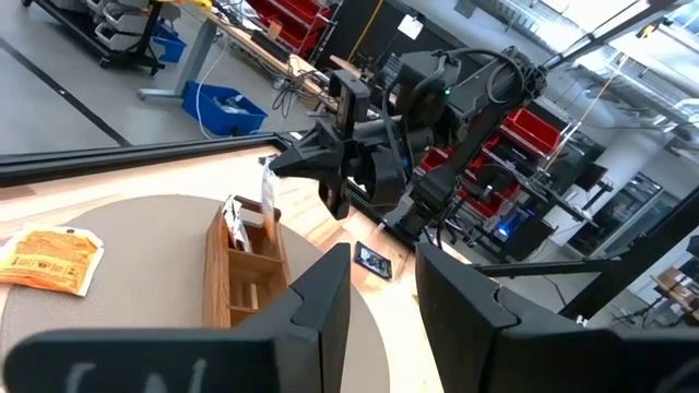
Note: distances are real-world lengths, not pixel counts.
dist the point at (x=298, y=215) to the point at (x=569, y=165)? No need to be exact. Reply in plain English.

Looks like 3911 millimeters.

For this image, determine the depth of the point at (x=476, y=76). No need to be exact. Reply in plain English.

I'd estimate 514 millimeters.

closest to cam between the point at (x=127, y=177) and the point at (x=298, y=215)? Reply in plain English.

Closer: the point at (x=127, y=177)

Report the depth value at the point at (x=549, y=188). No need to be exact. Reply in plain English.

3667 millimeters from the camera.

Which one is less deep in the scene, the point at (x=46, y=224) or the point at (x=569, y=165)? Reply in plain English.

The point at (x=46, y=224) is nearer the lens.

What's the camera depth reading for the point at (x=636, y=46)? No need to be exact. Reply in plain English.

Maybe 3552 millimeters.

